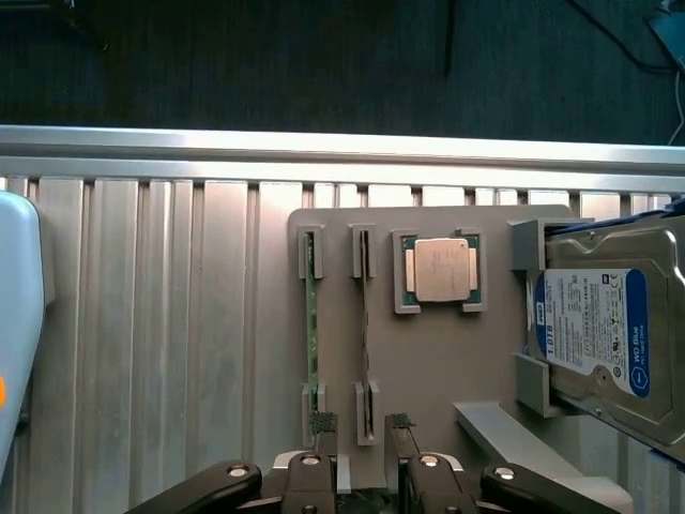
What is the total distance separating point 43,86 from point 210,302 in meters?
1.209

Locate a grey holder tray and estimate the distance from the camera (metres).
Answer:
(429,365), 0.300 metres

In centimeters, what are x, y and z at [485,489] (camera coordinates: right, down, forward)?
(3.4, 5.3, 9.8)

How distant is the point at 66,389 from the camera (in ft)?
0.972

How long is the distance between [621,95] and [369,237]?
4.394 feet

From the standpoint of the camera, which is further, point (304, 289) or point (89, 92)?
point (89, 92)

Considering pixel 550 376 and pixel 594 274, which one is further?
pixel 550 376

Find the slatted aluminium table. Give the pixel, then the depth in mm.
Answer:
[162, 320], 302 mm

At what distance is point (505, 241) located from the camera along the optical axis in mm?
305

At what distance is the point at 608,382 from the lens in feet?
0.695

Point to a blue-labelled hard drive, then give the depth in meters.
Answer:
[610,331], 0.209 meters

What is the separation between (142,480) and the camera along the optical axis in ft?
0.967

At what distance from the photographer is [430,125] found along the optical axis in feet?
3.908

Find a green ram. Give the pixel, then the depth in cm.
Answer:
[310,320], 28.1 cm

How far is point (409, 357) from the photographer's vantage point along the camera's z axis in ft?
0.982

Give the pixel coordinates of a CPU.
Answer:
(438, 269)

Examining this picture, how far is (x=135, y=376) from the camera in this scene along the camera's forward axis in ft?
0.981

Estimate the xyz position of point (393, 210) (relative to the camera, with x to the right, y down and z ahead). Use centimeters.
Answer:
(3.7, -3.7, 30.4)

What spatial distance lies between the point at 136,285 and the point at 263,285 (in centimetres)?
9.2

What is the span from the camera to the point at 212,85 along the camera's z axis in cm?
115.9

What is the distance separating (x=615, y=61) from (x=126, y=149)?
1.445 m

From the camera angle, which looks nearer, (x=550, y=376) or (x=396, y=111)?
(x=550, y=376)
